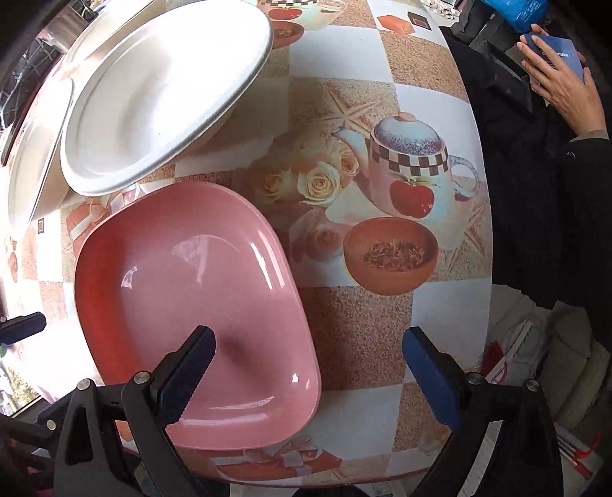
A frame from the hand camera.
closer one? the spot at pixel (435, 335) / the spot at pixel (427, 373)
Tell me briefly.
It's the spot at pixel (427, 373).

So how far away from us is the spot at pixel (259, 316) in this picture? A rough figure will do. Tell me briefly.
Somewhere near 0.12 m.

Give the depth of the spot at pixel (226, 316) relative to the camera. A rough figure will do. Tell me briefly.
It's roughly 0.12 m from the lens.

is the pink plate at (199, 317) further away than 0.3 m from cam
No.

